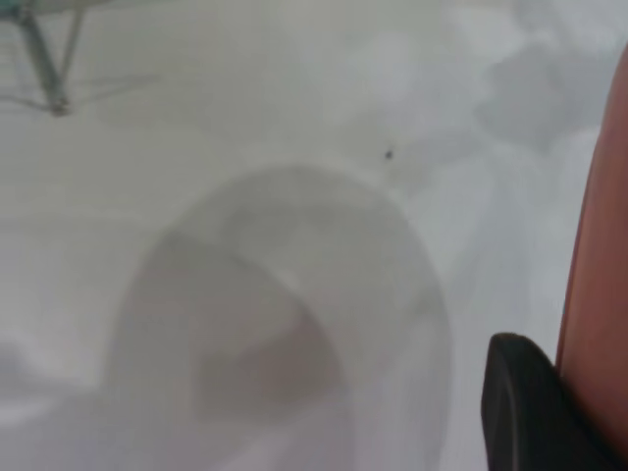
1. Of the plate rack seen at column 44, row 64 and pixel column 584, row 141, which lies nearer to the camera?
plate rack seen at column 44, row 64
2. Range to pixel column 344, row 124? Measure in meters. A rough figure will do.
0.33
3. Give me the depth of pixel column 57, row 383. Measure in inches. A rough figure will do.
9
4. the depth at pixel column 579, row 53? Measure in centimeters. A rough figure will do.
48
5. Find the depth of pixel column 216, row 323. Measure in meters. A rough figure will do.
0.26
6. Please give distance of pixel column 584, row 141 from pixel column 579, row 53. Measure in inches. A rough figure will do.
3
